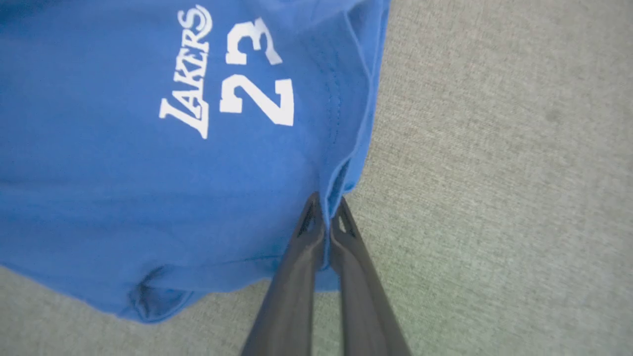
Measured from the camera, the garment at pixel x=148, y=173 is 0.096 metres away.
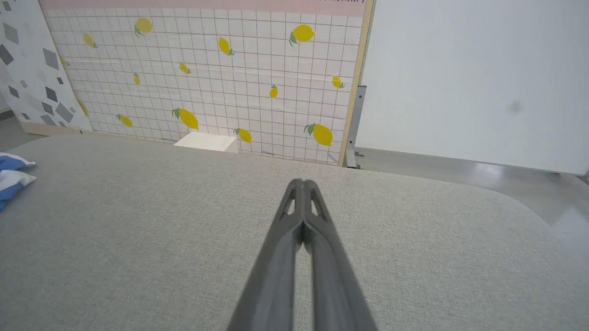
Measured from the camera, the bare white wall at pixel x=474, y=78 is 0.872 metres away.
